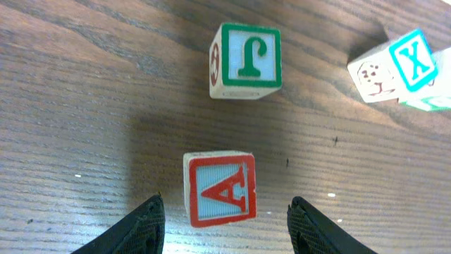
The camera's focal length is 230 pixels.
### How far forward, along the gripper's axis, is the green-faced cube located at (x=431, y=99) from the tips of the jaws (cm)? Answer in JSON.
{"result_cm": 7.2}

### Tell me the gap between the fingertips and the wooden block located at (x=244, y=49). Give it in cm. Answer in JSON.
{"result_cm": 7.0}

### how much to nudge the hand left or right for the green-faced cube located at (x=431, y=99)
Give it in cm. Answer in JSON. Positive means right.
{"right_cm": 13.5}

